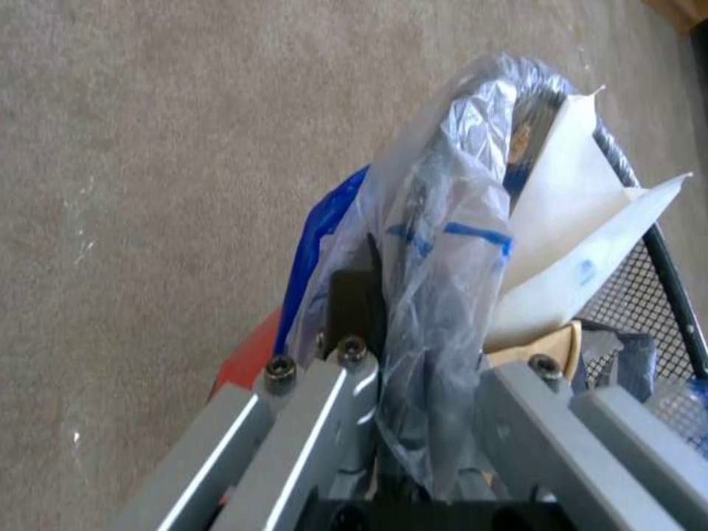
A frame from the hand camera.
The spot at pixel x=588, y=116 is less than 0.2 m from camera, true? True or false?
True.
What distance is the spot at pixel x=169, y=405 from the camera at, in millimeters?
375 mm or so.
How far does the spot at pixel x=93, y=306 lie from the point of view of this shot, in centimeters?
Estimated at 35.1 cm.
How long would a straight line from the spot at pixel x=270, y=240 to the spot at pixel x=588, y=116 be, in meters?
About 0.373 m.
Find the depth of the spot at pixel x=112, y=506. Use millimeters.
Estimated at 336 mm.
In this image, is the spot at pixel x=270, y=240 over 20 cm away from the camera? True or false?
True.
